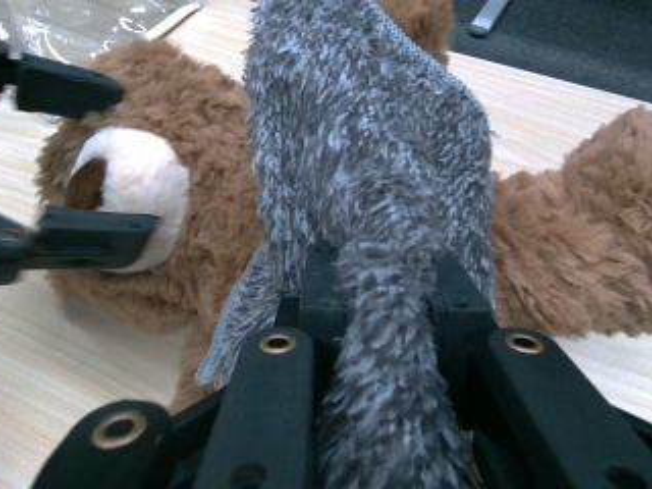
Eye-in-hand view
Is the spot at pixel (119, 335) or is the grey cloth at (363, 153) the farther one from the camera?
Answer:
The spot at pixel (119, 335) is farther.
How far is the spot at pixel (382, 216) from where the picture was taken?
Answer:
3.5 inches or so.
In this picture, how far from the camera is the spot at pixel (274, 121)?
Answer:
The spot at pixel (274, 121) sits about 4.4 inches away.
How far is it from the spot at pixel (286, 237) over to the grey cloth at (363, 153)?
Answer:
Straight line: 1.0 inches.
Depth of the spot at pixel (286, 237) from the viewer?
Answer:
Around 4.0 inches.
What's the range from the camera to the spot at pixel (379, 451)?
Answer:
It's about 2.5 inches away.
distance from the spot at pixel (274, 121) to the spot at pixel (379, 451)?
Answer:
I'd say 3.2 inches.
